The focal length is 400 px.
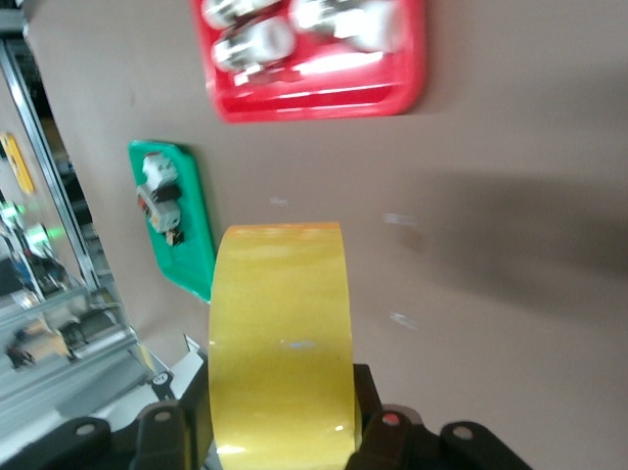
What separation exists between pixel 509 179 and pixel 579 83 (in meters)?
0.085

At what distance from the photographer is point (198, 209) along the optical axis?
2.489 ft

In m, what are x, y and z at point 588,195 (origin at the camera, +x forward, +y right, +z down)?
(0.296, 0.207, -0.030)

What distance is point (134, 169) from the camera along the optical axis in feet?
2.922

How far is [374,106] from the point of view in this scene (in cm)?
36.9

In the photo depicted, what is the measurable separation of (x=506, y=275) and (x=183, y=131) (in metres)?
0.594

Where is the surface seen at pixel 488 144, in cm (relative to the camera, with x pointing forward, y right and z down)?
(33.7, 14.9, -7.7)

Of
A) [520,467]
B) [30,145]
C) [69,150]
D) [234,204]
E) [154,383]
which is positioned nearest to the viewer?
[520,467]

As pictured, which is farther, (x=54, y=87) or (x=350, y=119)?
(x=54, y=87)

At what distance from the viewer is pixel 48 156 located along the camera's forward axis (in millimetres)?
1901

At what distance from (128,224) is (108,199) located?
137 millimetres

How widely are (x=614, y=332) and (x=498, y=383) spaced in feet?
0.437

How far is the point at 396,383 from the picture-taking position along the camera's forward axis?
53.1cm

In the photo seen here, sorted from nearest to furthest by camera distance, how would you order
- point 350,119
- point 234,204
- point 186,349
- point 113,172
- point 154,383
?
point 350,119 → point 234,204 → point 154,383 → point 113,172 → point 186,349

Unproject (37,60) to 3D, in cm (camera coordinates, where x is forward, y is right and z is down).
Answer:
(126.6, -88.6, -55.9)

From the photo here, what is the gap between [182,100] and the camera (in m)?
0.687

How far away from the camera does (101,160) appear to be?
1.142 m

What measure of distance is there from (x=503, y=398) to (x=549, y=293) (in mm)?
143

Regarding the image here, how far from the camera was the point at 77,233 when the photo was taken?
2.054 m

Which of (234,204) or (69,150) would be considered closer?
(234,204)

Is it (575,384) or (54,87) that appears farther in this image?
(54,87)

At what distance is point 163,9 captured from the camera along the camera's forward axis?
0.633 m

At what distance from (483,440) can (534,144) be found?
0.910ft
